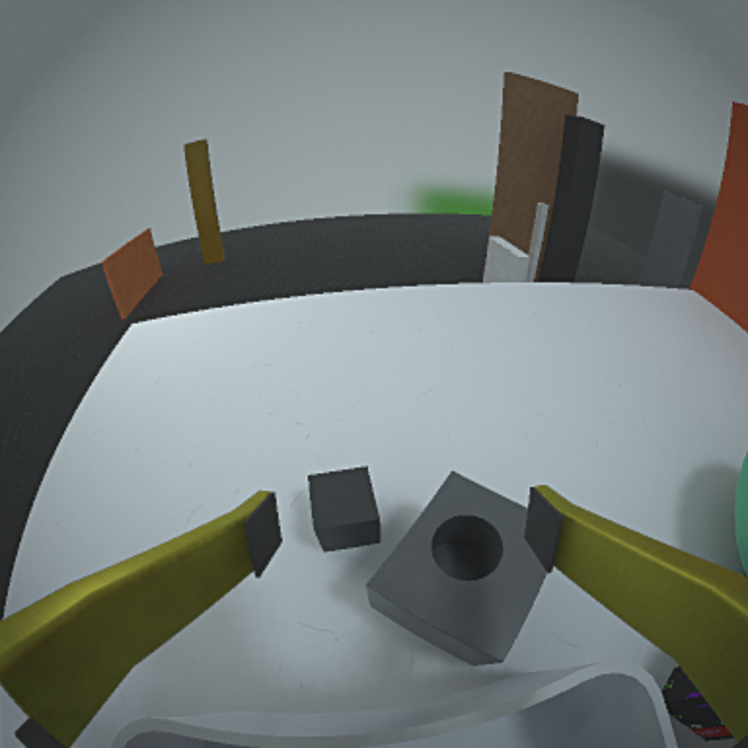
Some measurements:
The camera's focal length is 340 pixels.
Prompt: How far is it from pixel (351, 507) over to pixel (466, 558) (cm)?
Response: about 7 cm

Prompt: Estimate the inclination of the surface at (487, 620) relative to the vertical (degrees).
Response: about 90°

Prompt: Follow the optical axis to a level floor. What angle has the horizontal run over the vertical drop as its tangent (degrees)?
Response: about 50°

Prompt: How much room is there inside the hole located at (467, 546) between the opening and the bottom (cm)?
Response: about 4 cm

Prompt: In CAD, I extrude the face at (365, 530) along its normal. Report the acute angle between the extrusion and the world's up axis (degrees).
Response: about 89°

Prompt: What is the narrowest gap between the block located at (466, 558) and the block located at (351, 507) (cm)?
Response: about 2 cm

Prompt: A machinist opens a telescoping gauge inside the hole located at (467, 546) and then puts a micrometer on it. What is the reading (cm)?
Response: about 3 cm

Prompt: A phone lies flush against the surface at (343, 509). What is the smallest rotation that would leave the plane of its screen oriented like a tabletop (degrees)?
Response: about 0°

